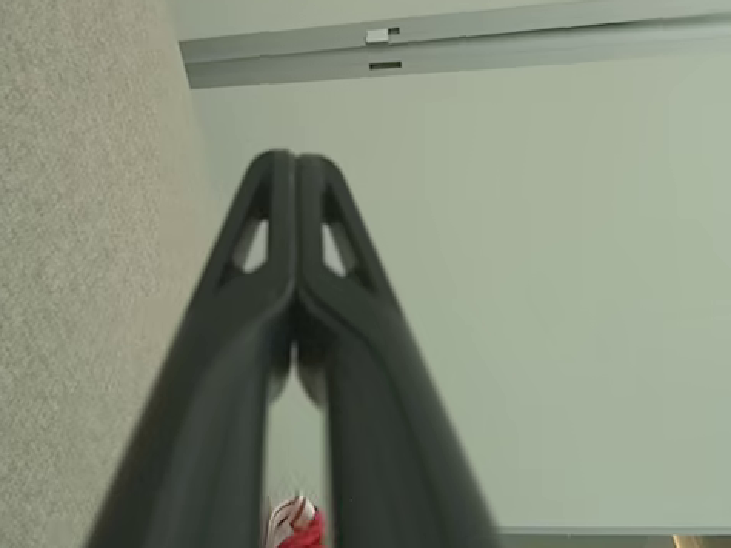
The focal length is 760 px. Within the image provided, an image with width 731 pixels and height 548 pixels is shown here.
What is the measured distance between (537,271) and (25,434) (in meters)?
0.772

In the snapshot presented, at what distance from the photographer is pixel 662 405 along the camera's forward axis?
43.68 inches

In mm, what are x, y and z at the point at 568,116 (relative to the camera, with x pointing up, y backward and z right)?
(156, -753, 199)

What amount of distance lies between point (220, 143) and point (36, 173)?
0.595 m

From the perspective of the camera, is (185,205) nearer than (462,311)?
Yes

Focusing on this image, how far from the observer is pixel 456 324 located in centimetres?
100.6

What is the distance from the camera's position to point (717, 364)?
1.040 meters

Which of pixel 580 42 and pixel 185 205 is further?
pixel 580 42

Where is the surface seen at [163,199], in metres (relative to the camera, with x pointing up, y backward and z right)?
(0.033, -0.335, -0.092)

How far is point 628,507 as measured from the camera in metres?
1.299

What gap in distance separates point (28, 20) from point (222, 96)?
54.8cm

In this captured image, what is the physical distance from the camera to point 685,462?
120.3 centimetres

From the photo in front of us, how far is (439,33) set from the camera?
68.6 centimetres

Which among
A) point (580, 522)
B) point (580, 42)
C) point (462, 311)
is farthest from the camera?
point (580, 522)

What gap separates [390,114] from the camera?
2.497ft

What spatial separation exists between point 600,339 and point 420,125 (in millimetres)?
408

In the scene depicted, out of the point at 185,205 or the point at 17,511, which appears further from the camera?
the point at 185,205

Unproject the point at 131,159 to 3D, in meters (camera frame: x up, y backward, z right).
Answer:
(0.046, -0.296, -0.096)

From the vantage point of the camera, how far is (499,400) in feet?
3.657

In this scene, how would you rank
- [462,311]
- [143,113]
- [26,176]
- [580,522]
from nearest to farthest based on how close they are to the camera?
1. [26,176]
2. [143,113]
3. [462,311]
4. [580,522]

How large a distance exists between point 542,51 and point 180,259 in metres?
0.467

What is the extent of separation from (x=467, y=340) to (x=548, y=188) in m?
0.274

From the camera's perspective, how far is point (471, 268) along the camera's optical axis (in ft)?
3.059
